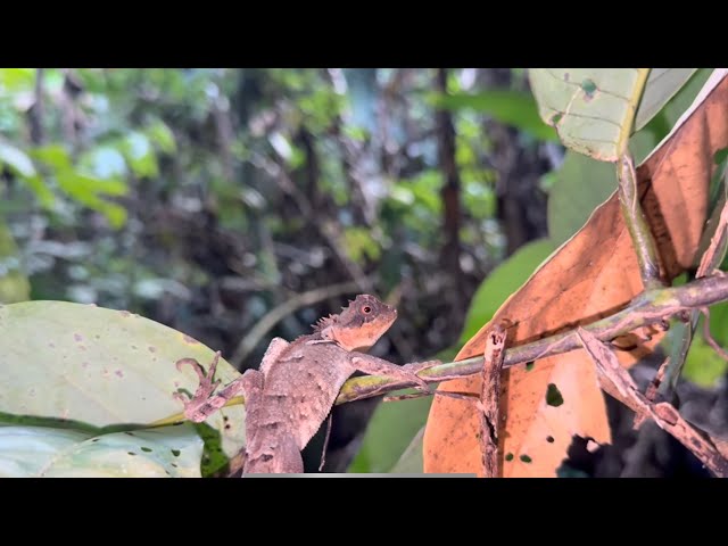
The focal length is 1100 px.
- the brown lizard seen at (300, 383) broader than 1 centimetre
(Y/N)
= Y
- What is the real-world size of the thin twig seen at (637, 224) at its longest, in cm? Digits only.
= 3.7
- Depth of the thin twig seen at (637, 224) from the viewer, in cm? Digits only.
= 30.1
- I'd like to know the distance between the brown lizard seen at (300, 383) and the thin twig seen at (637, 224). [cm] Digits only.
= 11.5
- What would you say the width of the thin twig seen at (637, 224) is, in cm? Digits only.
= 0.5
